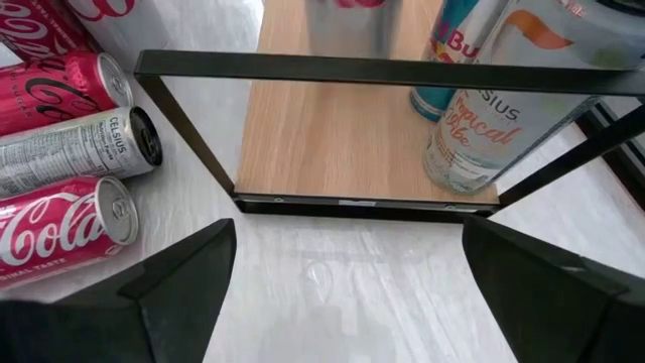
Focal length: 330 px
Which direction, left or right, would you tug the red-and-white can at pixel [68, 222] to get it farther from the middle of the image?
Left.
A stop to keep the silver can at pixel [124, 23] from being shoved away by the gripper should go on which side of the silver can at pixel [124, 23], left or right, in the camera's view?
Left.
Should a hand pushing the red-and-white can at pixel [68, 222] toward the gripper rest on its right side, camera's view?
No.
